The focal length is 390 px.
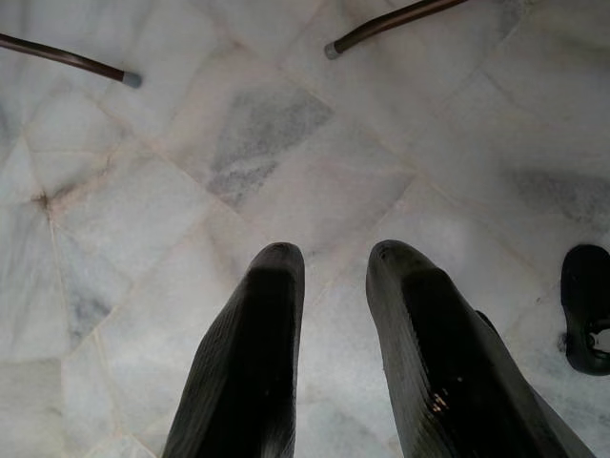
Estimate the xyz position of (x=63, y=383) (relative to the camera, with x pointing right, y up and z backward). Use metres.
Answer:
(-0.500, -0.319, -0.785)

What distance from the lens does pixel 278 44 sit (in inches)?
28.04

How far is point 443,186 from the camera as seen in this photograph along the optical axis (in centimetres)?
64.9

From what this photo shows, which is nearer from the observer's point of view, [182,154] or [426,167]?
[426,167]

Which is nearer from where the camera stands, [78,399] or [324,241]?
[324,241]

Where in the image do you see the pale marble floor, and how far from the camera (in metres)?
(192, 192), 0.733 metres

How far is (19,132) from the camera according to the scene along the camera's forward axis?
2.723 feet

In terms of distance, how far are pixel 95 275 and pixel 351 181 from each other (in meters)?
0.541

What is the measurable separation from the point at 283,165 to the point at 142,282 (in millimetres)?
359

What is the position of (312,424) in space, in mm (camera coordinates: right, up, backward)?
(8, -347, -678)

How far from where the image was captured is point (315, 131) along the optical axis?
0.691 m

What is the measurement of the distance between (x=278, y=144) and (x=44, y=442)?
774 mm

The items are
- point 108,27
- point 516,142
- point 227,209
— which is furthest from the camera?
point 108,27

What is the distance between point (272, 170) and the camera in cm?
70.4

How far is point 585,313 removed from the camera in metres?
0.595

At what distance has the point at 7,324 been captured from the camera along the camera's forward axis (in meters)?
0.812

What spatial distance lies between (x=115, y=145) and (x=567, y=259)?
0.849 metres

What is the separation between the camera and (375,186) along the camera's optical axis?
669 mm
